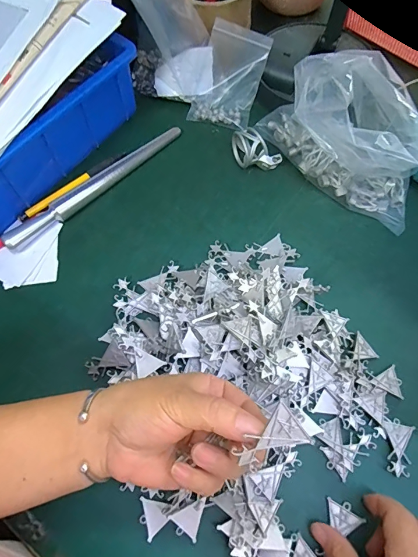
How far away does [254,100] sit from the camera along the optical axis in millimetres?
470

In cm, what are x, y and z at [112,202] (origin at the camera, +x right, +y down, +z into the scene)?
(-11.0, -8.6, 42.4)

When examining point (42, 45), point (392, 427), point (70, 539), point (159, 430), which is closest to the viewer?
point (159, 430)

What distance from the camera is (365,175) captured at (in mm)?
424

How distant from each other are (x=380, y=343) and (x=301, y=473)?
141mm

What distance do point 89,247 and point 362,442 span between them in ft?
1.06

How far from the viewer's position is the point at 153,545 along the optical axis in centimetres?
28.6

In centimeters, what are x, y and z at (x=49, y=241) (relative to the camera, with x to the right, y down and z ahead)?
(-17.1, -4.0, 40.0)

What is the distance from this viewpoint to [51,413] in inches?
9.58

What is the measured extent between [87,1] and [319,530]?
1.698ft

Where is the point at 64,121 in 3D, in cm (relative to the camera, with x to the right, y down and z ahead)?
(-14.8, -16.1, 38.1)

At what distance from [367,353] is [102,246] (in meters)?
0.29

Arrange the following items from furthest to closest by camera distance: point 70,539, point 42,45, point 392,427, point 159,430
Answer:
point 42,45, point 392,427, point 70,539, point 159,430

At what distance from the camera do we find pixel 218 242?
1.309 feet

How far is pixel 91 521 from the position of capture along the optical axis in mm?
295

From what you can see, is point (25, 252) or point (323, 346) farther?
point (25, 252)

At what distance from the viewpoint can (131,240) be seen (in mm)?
403

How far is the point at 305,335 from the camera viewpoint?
346mm

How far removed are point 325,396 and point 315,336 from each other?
5.3 centimetres

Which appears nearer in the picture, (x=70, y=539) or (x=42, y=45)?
(x=70, y=539)

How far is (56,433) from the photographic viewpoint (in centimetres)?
23.6

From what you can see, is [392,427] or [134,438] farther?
[392,427]

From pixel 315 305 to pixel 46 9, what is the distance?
38.6 cm
